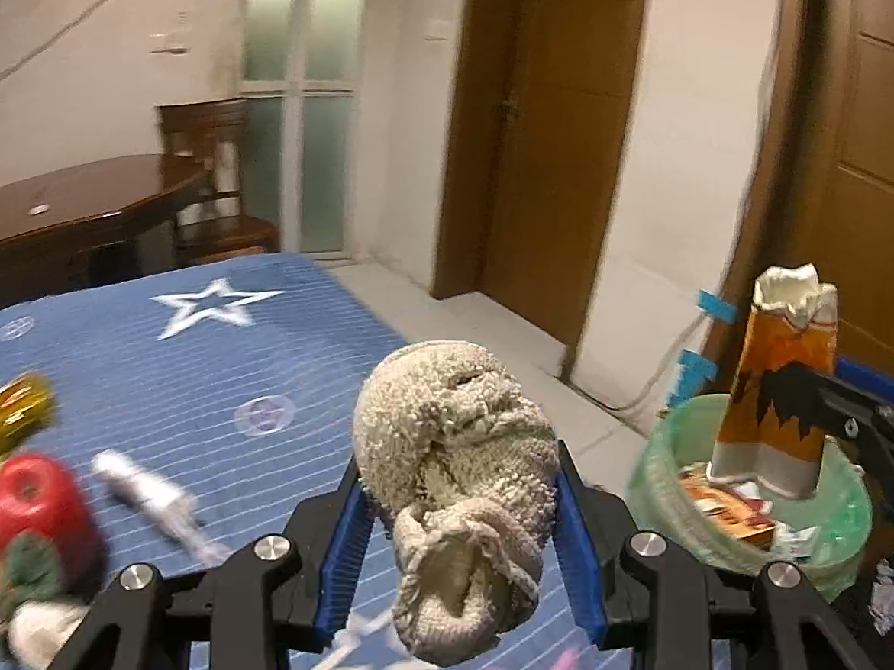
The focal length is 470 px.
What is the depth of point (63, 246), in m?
0.691
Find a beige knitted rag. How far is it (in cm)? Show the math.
Position in the image: (458, 475)
Opposite edges: (381, 516), (556, 475)
Span in the image = √((556 - 381)² + (516 - 475)²) = 180 px
Actual span ≈ 3.9 cm
Depth = focal length · actual span / span in the image = 470 · 3.9 / 180 = 10.2 cm
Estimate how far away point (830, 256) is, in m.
1.016
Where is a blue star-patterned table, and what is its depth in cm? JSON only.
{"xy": [191, 361], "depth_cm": 35.9}
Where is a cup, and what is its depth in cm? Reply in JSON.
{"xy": [785, 348], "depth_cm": 13.2}
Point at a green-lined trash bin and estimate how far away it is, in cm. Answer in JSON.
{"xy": [832, 529], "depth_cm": 32.7}
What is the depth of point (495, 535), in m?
0.083
